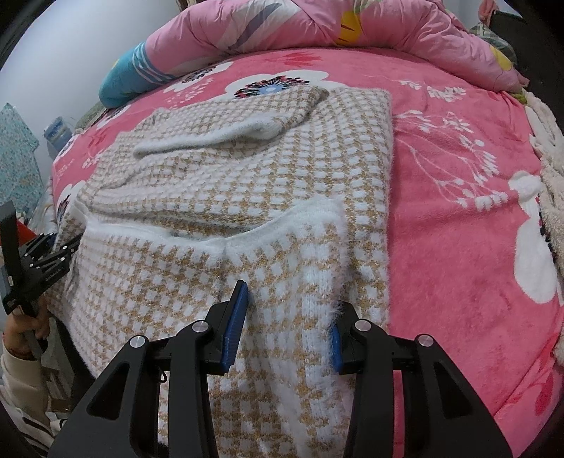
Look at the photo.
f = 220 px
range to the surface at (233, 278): 13.1 centimetres
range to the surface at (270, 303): 11.2 centimetres
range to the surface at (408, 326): 11.0 centimetres
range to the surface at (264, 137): 18.2 centimetres
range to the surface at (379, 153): 14.2 centimetres
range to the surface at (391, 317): 11.5 centimetres
